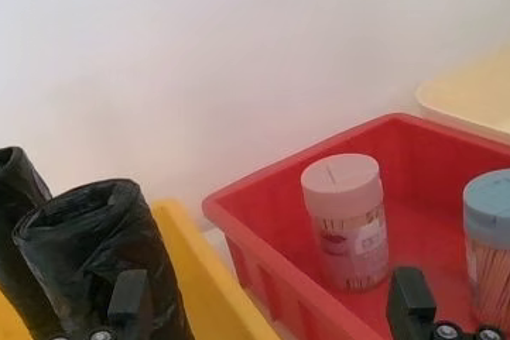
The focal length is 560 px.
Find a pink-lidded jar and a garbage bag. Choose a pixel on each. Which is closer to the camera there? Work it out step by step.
Pink-lidded jar: pixel (342, 185), depth ≈ 34.9 cm
Garbage bag: pixel (93, 232), depth ≈ 19.3 cm
Compare the depths: 19.3 < 34.9
Closer to the camera: garbage bag
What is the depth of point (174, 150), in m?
0.447
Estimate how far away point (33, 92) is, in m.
0.392
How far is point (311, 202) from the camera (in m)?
0.361
